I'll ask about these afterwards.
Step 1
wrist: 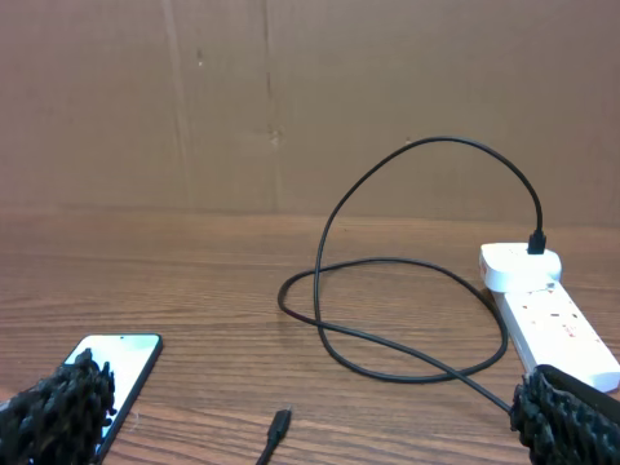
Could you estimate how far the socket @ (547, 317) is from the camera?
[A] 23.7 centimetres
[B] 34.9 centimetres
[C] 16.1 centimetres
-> [B] 34.9 centimetres
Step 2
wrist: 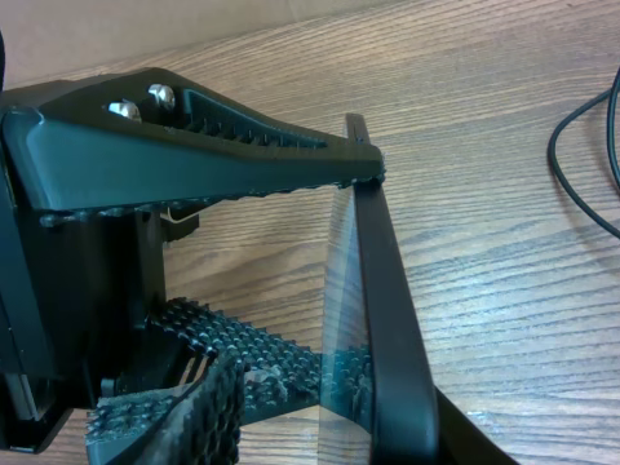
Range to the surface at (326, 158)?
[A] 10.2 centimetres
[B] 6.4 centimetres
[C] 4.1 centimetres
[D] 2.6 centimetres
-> [A] 10.2 centimetres
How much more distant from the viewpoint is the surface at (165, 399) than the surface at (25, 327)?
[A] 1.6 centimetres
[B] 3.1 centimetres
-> [B] 3.1 centimetres
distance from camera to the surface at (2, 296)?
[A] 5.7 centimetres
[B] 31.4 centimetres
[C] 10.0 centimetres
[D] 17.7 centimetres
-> [C] 10.0 centimetres
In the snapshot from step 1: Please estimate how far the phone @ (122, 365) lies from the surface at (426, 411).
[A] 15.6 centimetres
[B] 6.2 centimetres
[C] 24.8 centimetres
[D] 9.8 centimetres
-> [C] 24.8 centimetres
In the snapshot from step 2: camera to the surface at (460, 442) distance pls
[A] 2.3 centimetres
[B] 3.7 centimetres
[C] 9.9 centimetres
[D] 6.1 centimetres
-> [D] 6.1 centimetres
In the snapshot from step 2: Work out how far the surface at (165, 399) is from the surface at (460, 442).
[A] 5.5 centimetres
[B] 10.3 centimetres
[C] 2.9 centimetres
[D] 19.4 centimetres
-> [B] 10.3 centimetres
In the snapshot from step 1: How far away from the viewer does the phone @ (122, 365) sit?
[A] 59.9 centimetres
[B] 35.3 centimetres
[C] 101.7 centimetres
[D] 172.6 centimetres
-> [B] 35.3 centimetres
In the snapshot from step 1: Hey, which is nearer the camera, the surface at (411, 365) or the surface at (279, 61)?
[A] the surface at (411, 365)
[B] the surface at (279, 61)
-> [A] the surface at (411, 365)
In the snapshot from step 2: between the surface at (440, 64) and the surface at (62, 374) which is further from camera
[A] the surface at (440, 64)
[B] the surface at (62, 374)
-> [A] the surface at (440, 64)
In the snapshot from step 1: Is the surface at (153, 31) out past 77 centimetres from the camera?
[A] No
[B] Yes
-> [A] No
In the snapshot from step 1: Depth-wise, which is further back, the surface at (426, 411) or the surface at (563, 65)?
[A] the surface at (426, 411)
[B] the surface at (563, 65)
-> [B] the surface at (563, 65)
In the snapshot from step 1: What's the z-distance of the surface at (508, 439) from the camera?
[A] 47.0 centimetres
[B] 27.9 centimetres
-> [B] 27.9 centimetres
